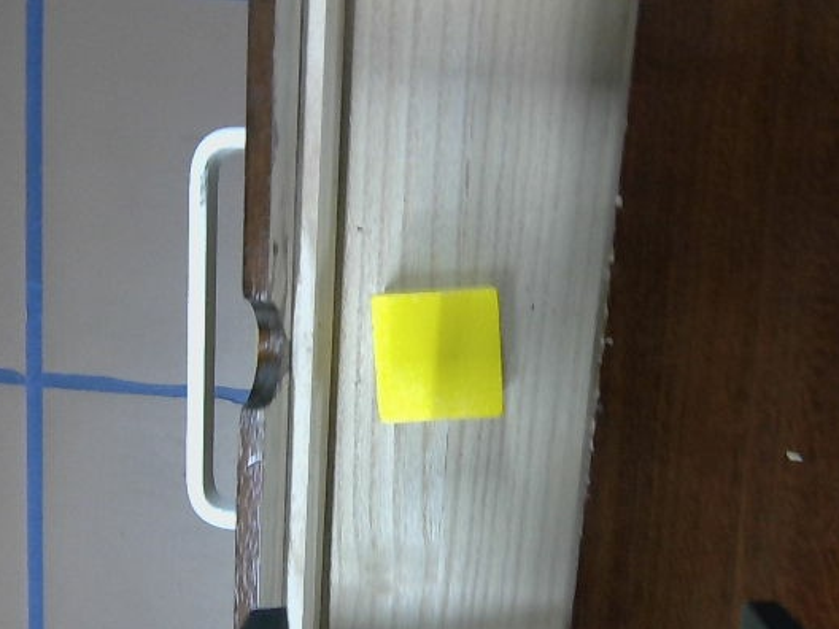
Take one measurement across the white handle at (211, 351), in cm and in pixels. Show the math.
Physical size: about 16.2 cm
Endpoints: (207, 521), (218, 129)
Size in pixels = sqrt((218 - 207)^2 + (521 - 129)^2) = 392 px
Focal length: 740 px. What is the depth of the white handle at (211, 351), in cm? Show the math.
Depth = focal length * physical size / size in pixels = 740 * 16.2 / 392 = 30.6 cm
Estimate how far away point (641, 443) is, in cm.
24.9
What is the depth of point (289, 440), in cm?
29.8
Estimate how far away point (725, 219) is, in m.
0.24
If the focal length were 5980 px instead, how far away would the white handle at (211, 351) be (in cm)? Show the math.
Depth = focal length * physical size / size in pixels = 5980 * 16.2 / 392 = 247.1 cm
